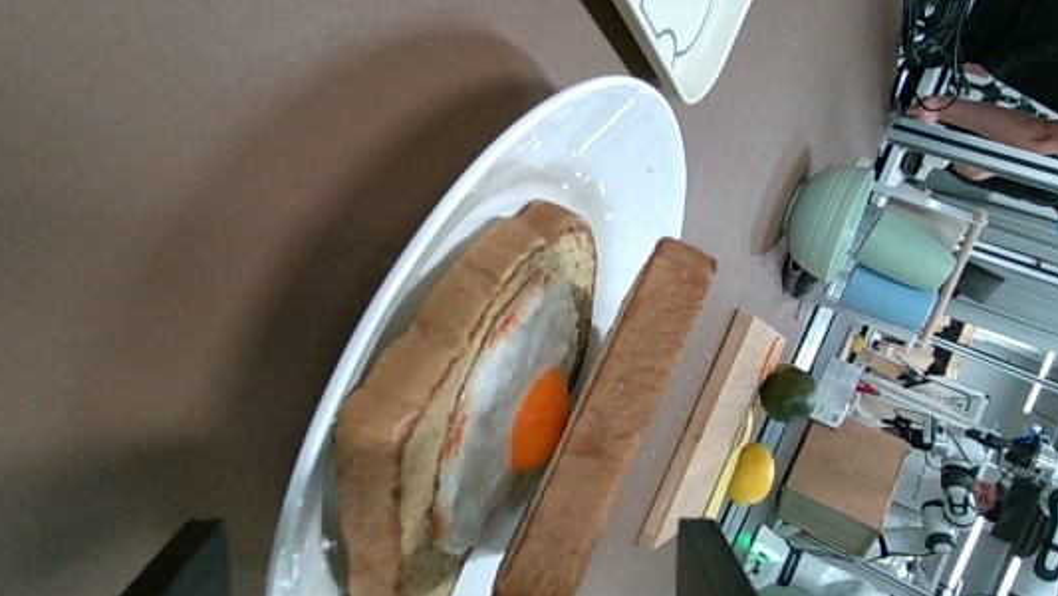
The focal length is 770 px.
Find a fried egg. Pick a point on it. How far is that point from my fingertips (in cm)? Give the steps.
Where the fingertips would meet: at (455, 536), depth: about 16.4 cm
Fried egg: at (527, 406), depth: about 23.2 cm
Forward = object depth - fingertip depth = 23.2 - 16.4 = 6.8 cm
Right of the fingertips: about 1.7 cm
Down from the fingertips: about -1.4 cm
Total distance = sqrt(forward^2 + right^2 + down^2) = sqrt(6.8^2 + 1.7^2 + (-1.4)^2) = 7.1 cm
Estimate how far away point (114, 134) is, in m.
0.133
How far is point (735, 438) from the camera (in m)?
0.891
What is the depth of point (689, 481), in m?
0.750
